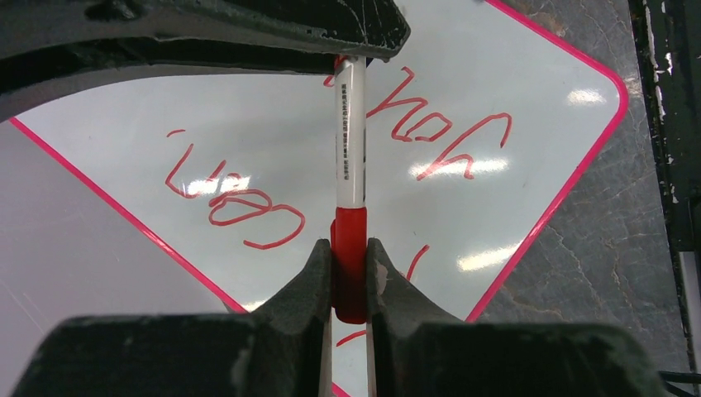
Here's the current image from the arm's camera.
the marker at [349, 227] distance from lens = 119 millimetres.
